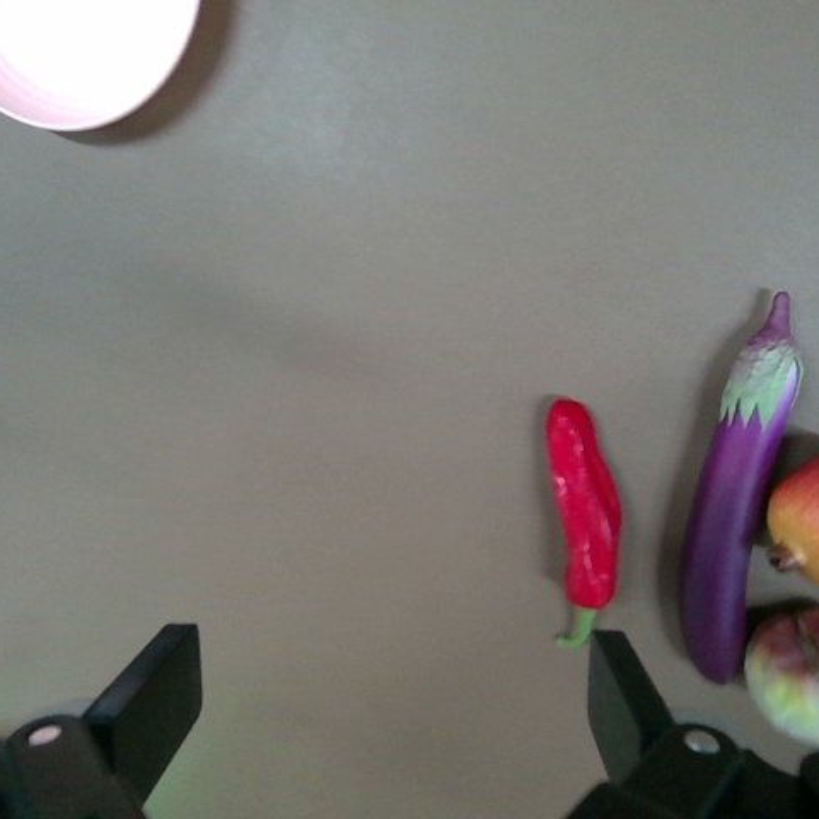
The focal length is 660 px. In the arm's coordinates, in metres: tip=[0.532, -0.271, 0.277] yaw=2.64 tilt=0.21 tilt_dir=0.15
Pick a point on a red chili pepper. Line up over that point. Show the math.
Red chili pepper: pixel (589, 504)
Where the gripper would land: (494, 418)
Gap right in the picture ≈ 0.061 m
Gap up in the picture ≈ -0.045 m
Picture right, in the arm's axes = (cos(yaw), sin(yaw)) = (cos(2.64), sin(2.64)) = (-0.877, 0.481)
Picture up, in the arm's axes = (-sin(yaw), cos(yaw)) = (-0.481, -0.877)
Move = gap right · picture right + gap up · picture up = 0.061 · (-0.877, 0.481) + (-0.045) · (-0.481, -0.877) = (-0.032, 0.069) m
Target = tip + move = (0.532, -0.271) + (-0.032, 0.069) = (0.500, -0.202) m
Length of the move = √((-0.032)² + 0.069²) = 0.076 m
Lined up before the move (within 0.02 m)? 0.076 ≥ 0.02, so no
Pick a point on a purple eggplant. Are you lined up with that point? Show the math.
Purple eggplant: pixel (766, 374)
Where the gripper would land: (494, 418)
Gap right in the picture ≈ 0.156 m
Gap up in the picture ≈ 0.036 m
Picture right, in the arm's axes = (cos(yaw), sin(yaw)) = (cos(2.64), sin(2.64)) = (-0.877, 0.481)
Picture up, in the arm's axes = (-sin(yaw), cos(yaw)) = (-0.481, -0.877)
Move = gap right · picture right + gap up · picture up = 0.156 · (-0.877, 0.481) + 0.036 · (-0.481, -0.877) = (-0.154, 0.043) m
Target = tip + move = (0.532, -0.271) + (-0.154, 0.043) = (0.378, -0.228) m
Length of the move = √((-0.154)² + 0.043²) = 0.160 m
Lined up (within 0.02 m)? 0.160 ≥ 0.02, so no
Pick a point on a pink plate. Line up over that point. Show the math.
Pink plate: pixel (58, 63)
Where the gripper would land: (494, 418)
Gap right in the picture ≈ -0.277 m
Gap up in the picture ≈ 0.230 m
Picture right, in the arm's axes = (cos(yaw), sin(yaw)) = (cos(2.64), sin(2.64)) = (-0.877, 0.481)
Picture up, in the arm's axes = (-sin(yaw), cos(yaw)) = (-0.481, -0.877)
Move = gap right · picture right + gap up · picture up = -0.277 · (-0.877, 0.481) + 0.230 · (-0.481, -0.877) = (0.132, -0.335) m
Target = tip + move = (0.532, -0.271) + (0.132, -0.335) = (0.664, -0.606) m
Length of the move = √(0.132² + (-0.335)²) = 0.360 m
Lined up before the move (within 0.02 m)? 0.360 ≥ 0.02, so no
